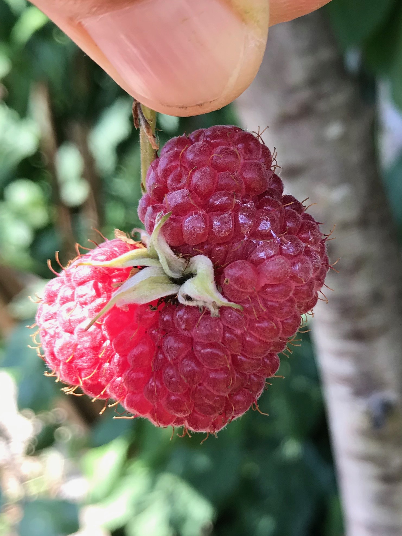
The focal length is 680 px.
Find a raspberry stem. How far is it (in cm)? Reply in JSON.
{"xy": [147, 140], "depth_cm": 6.4}
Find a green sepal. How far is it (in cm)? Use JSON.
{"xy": [141, 290], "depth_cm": 6.0}
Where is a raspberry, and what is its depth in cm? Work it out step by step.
Pixel: (217, 255)
Edges: (110, 396), (275, 174)
Apparent span = sqrt((275 - 110)^2 + (396 - 174)^2) = 277 px
True span ≈ 2.5 cm
Distance = focal length * true span / apparent span = 680 * 2.5 / 277 = 6.1 cm
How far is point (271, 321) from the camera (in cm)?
6.0
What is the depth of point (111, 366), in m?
0.064
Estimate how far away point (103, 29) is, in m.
0.061
